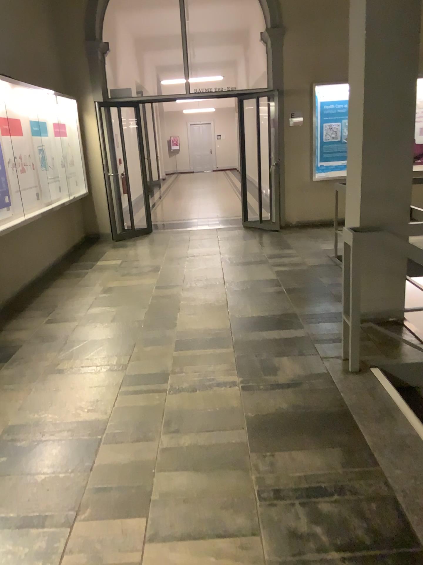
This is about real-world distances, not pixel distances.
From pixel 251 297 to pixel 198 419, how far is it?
6.49ft

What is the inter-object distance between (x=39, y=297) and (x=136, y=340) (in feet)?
5.35

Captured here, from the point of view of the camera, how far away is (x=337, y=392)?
2752 mm

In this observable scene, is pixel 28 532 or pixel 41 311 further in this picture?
pixel 41 311

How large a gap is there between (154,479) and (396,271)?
2472mm

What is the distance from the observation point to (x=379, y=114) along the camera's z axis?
3.34 m

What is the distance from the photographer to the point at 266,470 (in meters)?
2.14

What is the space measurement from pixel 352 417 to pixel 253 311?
1.70 m

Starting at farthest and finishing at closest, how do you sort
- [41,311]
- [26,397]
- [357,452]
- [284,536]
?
[41,311] → [26,397] → [357,452] → [284,536]

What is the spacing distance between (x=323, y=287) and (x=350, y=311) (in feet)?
5.48

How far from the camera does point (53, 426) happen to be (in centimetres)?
258

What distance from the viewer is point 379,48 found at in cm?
321

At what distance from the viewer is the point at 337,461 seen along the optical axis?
85.8 inches

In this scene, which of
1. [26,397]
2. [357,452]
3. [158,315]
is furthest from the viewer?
[158,315]

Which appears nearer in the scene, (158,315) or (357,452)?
(357,452)

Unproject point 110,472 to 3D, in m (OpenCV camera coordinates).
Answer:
(-0.47, 0.92, 2.20)

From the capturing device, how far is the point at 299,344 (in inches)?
135

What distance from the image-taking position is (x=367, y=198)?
3.52m

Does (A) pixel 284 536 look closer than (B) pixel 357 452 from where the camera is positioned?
Yes

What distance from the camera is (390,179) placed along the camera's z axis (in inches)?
135

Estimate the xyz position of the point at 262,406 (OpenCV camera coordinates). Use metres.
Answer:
(0.29, 0.74, 2.66)

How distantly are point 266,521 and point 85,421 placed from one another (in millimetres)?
1188

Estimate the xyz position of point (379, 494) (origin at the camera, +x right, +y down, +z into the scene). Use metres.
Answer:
(0.71, 0.92, 1.97)
